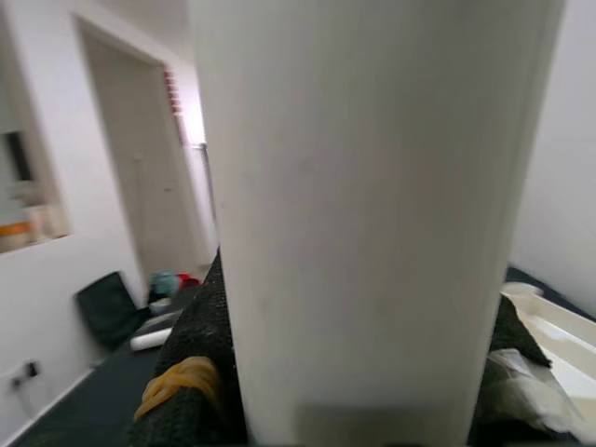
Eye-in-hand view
In camera coordinates, the point at x=437, y=123 has a depth of 0.05 m.
The point at x=236, y=389 sits 0.07 m from the camera.
By my estimate, the point at x=486, y=101 is 0.05 m from the camera.
Seen from the camera, the point at x=542, y=287 lies at a depth of 0.67 m.
Seen from the camera, the point at x=479, y=174 lies at a depth of 0.05 m.
